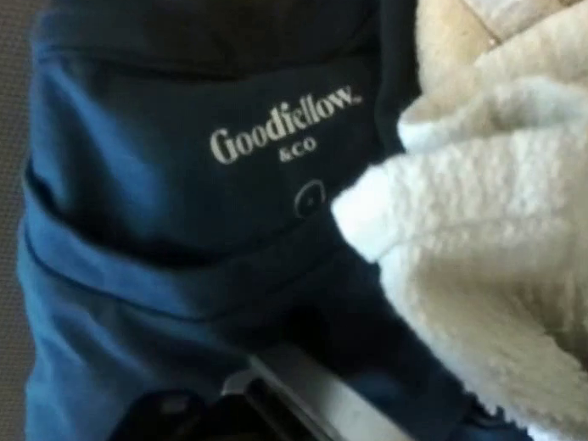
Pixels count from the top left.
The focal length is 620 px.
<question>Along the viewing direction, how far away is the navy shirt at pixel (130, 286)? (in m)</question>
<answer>0.135 meters</answer>
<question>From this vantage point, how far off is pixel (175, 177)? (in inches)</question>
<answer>5.2 inches</answer>
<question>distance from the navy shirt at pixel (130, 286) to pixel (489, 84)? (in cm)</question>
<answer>8.6 centimeters</answer>
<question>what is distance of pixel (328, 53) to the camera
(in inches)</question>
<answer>5.8 inches</answer>
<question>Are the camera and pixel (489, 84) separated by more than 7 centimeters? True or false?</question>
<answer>true</answer>
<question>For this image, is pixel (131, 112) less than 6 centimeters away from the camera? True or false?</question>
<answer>false</answer>
